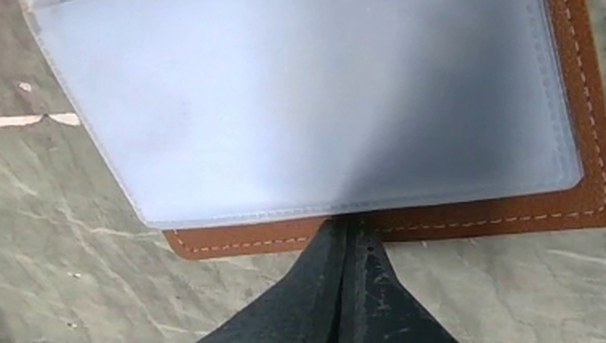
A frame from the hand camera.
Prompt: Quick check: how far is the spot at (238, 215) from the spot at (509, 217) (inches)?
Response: My estimate is 2.2 in.

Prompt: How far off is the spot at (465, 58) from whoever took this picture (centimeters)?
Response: Somewhere near 11.3 cm.

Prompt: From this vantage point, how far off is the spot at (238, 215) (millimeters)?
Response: About 149 mm.

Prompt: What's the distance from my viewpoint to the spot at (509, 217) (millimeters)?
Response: 132 mm from the camera.

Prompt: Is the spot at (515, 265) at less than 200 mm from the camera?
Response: yep

